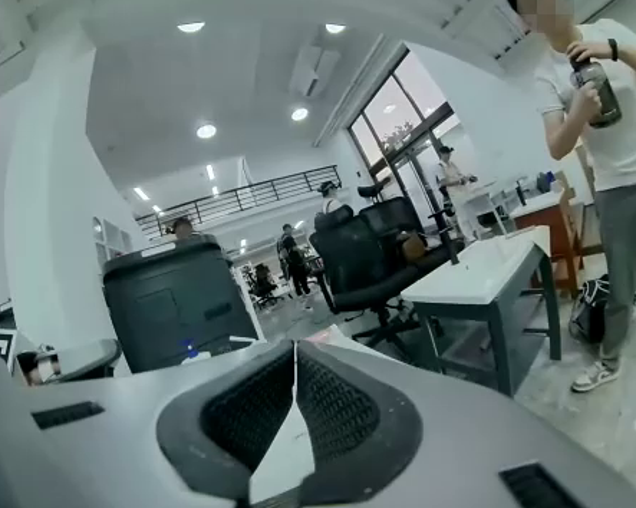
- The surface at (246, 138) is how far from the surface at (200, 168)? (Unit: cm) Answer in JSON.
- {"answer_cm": 173}
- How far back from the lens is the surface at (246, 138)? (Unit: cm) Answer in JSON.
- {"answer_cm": 597}
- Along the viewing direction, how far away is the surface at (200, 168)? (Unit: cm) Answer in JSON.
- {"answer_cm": 558}
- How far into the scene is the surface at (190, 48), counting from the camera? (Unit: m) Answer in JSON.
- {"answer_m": 2.83}
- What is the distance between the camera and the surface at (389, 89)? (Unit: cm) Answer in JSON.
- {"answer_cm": 471}
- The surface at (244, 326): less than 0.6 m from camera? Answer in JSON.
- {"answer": false}
